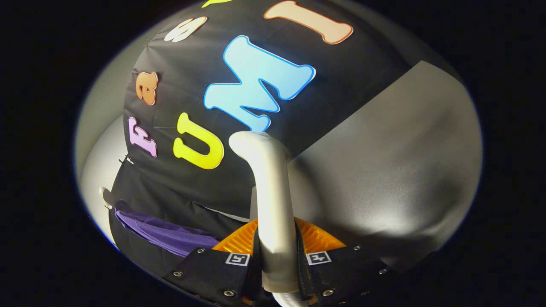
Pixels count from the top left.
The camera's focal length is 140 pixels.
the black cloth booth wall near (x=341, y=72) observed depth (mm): 311
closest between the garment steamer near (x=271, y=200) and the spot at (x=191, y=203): garment steamer near (x=271, y=200)
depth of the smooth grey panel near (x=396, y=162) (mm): 107
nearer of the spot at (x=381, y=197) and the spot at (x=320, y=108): spot at (x=381, y=197)
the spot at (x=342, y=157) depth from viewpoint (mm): 178
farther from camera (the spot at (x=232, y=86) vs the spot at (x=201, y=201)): spot at (x=201, y=201)
